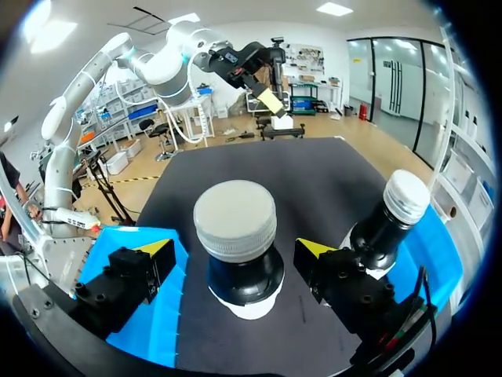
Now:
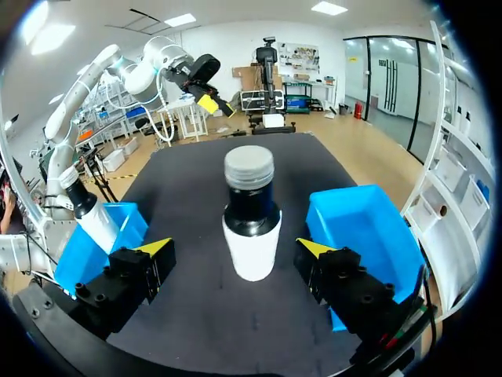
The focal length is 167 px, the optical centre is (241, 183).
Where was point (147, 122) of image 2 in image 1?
[151, 123]
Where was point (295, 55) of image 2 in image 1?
[300, 56]
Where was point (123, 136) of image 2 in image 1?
[126, 138]
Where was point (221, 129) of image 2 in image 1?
[228, 131]
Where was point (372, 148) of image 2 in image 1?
[380, 150]
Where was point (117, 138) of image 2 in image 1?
[119, 140]
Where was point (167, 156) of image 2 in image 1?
[190, 161]
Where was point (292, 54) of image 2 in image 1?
[296, 55]
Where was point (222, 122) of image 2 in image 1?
[228, 124]
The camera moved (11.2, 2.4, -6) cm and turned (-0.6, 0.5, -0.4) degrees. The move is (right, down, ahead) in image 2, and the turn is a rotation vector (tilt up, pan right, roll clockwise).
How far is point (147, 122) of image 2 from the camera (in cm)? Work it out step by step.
Same point in image 1: (151, 123)
Lens distortion: too large to triangulate
Estimated depth ≈ 229.3 cm
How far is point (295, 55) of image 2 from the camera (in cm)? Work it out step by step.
Same point in image 1: (300, 56)
Lens distortion: too large to triangulate
Estimated depth ≈ 307.1 cm
